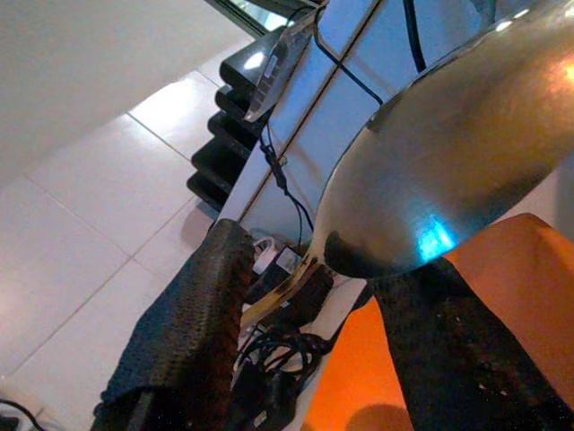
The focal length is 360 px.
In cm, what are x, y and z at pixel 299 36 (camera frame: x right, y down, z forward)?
(1.2, -17.5, 36.0)

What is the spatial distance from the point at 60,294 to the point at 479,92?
790mm

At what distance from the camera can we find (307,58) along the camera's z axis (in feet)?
1.27

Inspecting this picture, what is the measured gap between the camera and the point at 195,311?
0.212 feet

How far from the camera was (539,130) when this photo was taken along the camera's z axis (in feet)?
0.23

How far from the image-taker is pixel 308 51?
38.0 centimetres

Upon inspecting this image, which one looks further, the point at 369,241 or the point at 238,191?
the point at 238,191

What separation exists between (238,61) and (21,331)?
1.975 ft

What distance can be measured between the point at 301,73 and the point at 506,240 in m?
0.30

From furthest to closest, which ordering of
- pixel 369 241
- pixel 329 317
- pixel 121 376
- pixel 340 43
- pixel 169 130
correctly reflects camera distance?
pixel 169 130, pixel 329 317, pixel 340 43, pixel 369 241, pixel 121 376

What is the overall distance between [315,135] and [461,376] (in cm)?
41.9

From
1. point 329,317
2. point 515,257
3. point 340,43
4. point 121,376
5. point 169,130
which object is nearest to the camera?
point 121,376

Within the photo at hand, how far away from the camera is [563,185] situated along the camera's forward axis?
259 mm

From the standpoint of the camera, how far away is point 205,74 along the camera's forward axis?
1.07m

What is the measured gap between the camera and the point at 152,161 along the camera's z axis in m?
0.88

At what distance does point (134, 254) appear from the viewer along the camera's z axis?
0.76 metres

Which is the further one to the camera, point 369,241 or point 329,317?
point 329,317

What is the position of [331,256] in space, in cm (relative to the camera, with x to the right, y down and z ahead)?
(1.1, 1.2, 9.2)

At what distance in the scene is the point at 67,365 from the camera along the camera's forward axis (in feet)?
2.04

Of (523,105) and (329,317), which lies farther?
(329,317)

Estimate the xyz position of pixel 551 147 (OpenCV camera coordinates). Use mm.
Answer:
(52, -12, 70)

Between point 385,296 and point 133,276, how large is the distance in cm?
74.2
